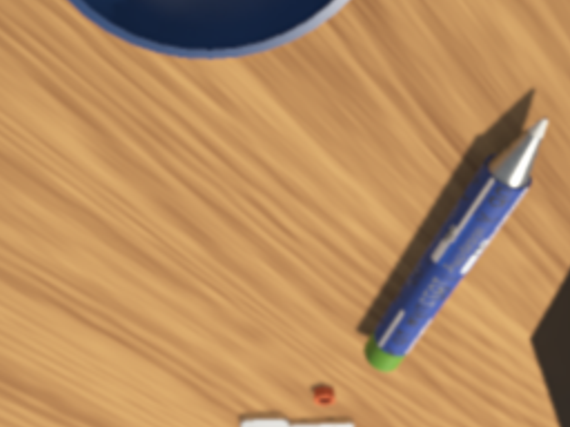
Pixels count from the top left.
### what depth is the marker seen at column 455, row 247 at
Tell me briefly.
Depth: 29.7 cm.

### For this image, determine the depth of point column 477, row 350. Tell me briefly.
It's 38.2 cm away.

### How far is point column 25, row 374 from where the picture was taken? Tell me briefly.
Roughly 38.2 cm.

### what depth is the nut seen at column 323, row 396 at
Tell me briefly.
Around 39.9 cm.

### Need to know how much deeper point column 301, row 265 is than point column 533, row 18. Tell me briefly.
8.9 cm.

